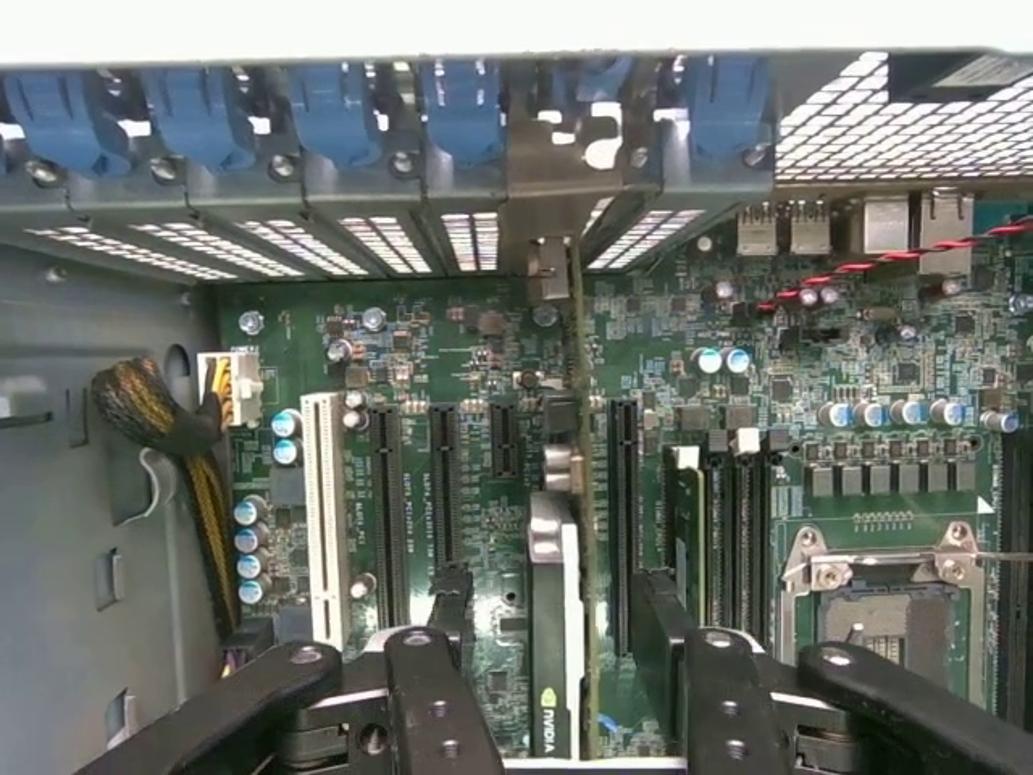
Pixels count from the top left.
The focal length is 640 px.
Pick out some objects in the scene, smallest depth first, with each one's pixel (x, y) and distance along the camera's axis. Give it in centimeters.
- blue plastic clip: [63, 118]; 9.3 cm
- blue plastic clip: [200, 115]; 9.4 cm
- blue plastic clip: [333, 107]; 9.4 cm
- blue plastic clip: [460, 99]; 9.4 cm
- blue plastic clip: [725, 96]; 9.6 cm
- black yellow cable bundle: [133, 396]; 14.8 cm
- white expansion slot: [322, 414]; 20.5 cm
- black expansion slot: [384, 422]; 21.1 cm
- cylindrical capacitor: [288, 423]; 21.1 cm
- cylindrical capacitor: [286, 452]; 21.1 cm
- black expansion slot: [443, 418]; 21.2 cm
- cylindrical capacitor: [247, 512]; 21.3 cm
- cylindrical capacitor: [249, 540]; 21.3 cm
- cylindrical capacitor: [250, 591]; 21.4 cm
- cylindrical capacitor: [709, 360]; 21.5 cm
- black expansion slot: [623, 415]; 21.6 cm
- cylindrical capacitor: [832, 414]; 21.6 cm
- cylindrical capacitor: [903, 412]; 21.7 cm
- cylindrical capacitor: [945, 412]; 21.8 cm
- cylindrical capacitor: [996, 422]; 22.2 cm

